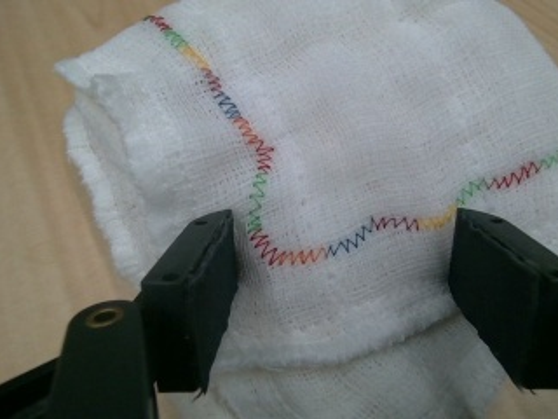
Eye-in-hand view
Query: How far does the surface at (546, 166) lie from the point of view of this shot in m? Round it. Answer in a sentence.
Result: From the lens, the surface at (546, 166) is about 0.09 meters away.
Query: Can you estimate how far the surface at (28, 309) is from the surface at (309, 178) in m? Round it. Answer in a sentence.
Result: In the real scene, the surface at (309, 178) and the surface at (28, 309) are separated by 0.09 meters, point to point.
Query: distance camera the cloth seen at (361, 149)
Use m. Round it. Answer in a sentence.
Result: The camera is separated from the cloth seen at (361, 149) by 0.10 meters.
